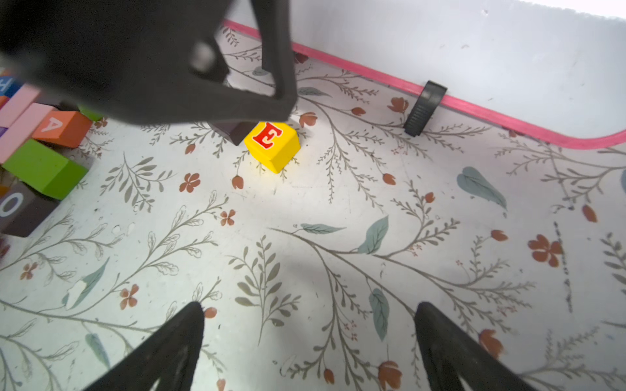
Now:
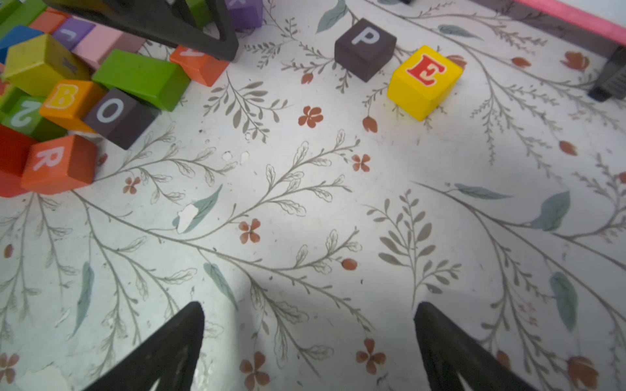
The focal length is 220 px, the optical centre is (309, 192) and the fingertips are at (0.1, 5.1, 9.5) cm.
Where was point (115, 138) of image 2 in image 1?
[12, 230]
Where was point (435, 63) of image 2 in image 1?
[275, 128]
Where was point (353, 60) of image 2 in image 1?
[221, 132]
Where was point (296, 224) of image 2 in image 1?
[169, 283]
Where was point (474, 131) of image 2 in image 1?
[319, 176]
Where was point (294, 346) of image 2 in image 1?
out of view
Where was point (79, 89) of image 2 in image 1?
out of view
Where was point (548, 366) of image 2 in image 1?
[363, 375]
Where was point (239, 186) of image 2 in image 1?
[123, 256]
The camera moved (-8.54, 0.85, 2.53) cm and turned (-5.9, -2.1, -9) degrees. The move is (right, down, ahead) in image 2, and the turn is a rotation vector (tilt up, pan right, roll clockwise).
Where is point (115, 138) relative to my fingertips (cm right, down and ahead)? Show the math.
Same point in image 1: (12, 230)
Lens distortion: small
Corrected for the turn = (12, 230) rotated by (5.9, 2.1, 9) degrees = (34, 162)
Parallax in x = 34 - 115 = -81 px
Pixels from centre = 34 - 309 = -275 px
Depth = (focal length * move right - pixels from centre * move ahead) / parallax = (220 * (-8.54) - (-275) * 2.53) / (-81) = (-1878.8 - (-695.75)) / (-81) = -1183.05 / (-81) = 14.6 cm
Right of the camera ~ -13.0 cm
Down from the camera ~ -3.3 cm
Offset = (right, down, depth) - fingertips = (-13.0, -3.3, 14.6) - (0.1, 5.1, 9.5) = (-13.1, -8.4, 5.1) cm
If I closed now, would that point be between the fingertips? no
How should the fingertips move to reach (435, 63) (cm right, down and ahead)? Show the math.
Same point in image 1: (275, 128)
Lens distortion: small
Corrected for the turn = (275, 128) rotated by (5.9, 2.1, 9) degrees = (295, 99)
Parallax in x = 295 - 435 = -140 px
Pixels from centre = 295 - 309 = -14 px
Depth = (focal length * move right - pixels from centre * move ahead) / parallax = (220 * (-8.54) - (-14) * 2.53) / (-140) = (-1878.8 - (-35.42)) / (-140) = -1843.38 / (-140) = 13.2 cm
Right of the camera ~ 7.6 cm
Down from the camera ~ -7.3 cm
Offset = (right, down, depth) - fingertips = (7.6, -7.3, 13.2) - (0.1, 5.1, 9.5) = (7.5, -12.4, 3.7) cm
If I closed now, would that point be between the fingertips? no
